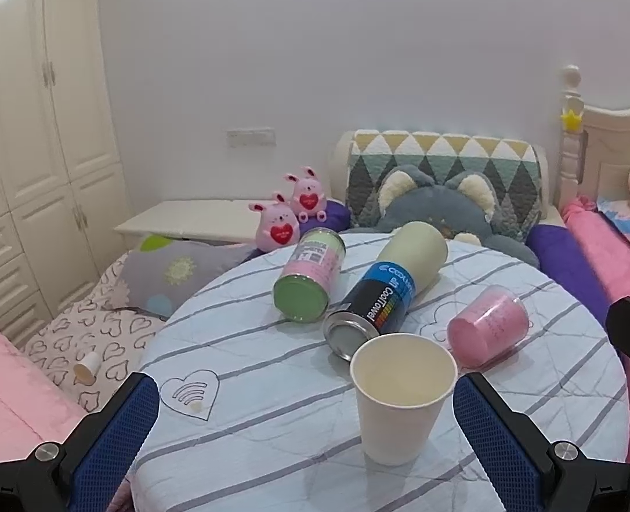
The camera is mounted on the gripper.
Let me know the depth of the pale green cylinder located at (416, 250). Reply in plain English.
0.430 m.
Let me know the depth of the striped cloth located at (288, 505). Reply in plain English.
0.211 m.
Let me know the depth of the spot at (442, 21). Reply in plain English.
0.991 m.
